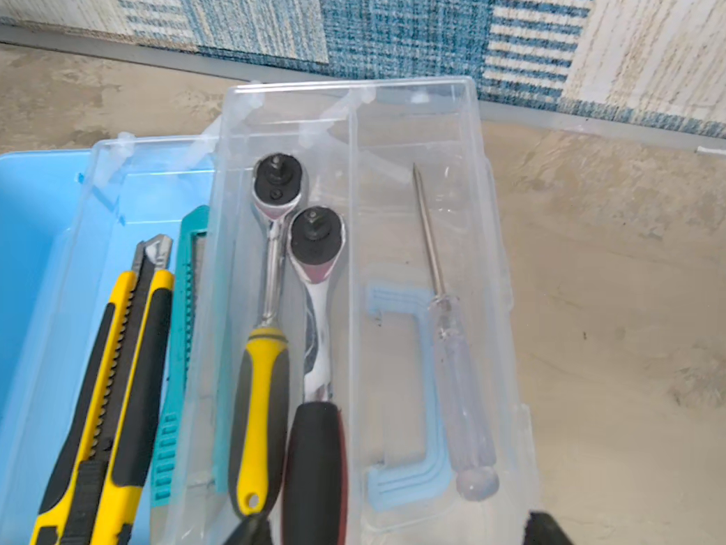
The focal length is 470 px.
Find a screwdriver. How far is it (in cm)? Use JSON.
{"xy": [472, 452], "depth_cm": 17.5}
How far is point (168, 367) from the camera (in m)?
0.231
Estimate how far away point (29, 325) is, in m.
0.322
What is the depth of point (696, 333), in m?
0.310
